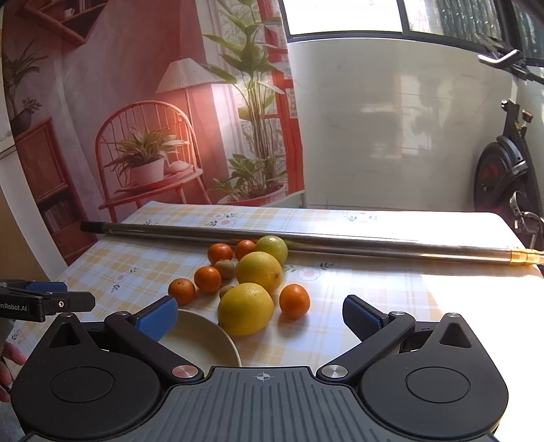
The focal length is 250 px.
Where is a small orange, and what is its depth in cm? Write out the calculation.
Location: (293, 296)
Edge pixels: (286, 285), (301, 315)
Span in pixels = √((301 − 286)² + (315 − 285)²) = 34 px
Real span ≈ 3.8 cm
Depth = focal length × real span ÷ span in pixels = 250 × 3.8 ÷ 34 = 27.9 cm
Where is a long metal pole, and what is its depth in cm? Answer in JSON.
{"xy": [380, 247], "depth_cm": 32.9}
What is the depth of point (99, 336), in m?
0.072
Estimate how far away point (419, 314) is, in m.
0.244
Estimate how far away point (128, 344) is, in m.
0.065
